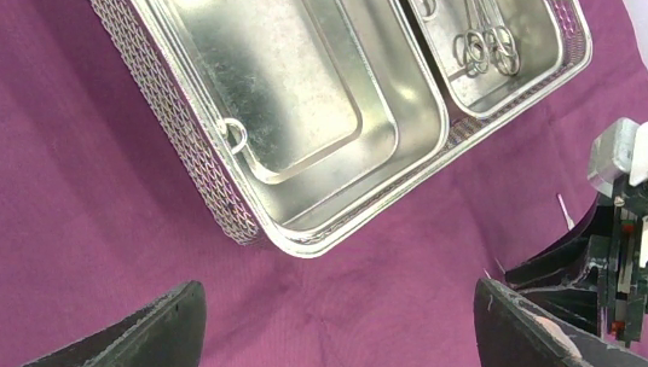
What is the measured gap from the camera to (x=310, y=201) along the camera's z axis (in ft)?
1.099

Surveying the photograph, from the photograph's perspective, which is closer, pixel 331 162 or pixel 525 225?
pixel 331 162

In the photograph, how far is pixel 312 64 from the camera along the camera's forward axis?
13.89 inches

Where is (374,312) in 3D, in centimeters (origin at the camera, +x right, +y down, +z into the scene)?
(3.5, 8.9, 35.4)

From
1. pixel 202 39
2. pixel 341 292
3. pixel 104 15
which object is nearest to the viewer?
pixel 104 15

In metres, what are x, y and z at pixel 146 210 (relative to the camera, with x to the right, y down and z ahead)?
(-0.096, 0.015, 0.287)

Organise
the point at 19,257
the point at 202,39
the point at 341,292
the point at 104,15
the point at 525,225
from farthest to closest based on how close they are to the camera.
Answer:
the point at 525,225 → the point at 341,292 → the point at 202,39 → the point at 104,15 → the point at 19,257

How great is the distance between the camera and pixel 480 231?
0.423 m

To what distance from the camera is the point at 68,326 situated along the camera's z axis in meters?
0.257

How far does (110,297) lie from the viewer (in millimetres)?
269

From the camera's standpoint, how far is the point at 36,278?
25.4 cm

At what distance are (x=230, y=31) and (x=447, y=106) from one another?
15.1 centimetres

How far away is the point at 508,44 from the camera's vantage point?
1.519 ft

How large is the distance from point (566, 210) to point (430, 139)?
22.1 cm

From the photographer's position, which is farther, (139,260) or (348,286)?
(348,286)

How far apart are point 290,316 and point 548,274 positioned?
198 millimetres

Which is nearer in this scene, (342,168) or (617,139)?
(617,139)

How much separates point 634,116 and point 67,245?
1.940ft

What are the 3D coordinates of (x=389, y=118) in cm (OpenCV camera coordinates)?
(4.8, -4.6, 38.1)

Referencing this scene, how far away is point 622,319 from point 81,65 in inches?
14.24

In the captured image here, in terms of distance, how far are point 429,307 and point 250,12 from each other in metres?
0.238

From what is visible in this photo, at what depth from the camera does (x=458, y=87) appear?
0.429 meters

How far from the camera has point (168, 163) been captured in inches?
11.72
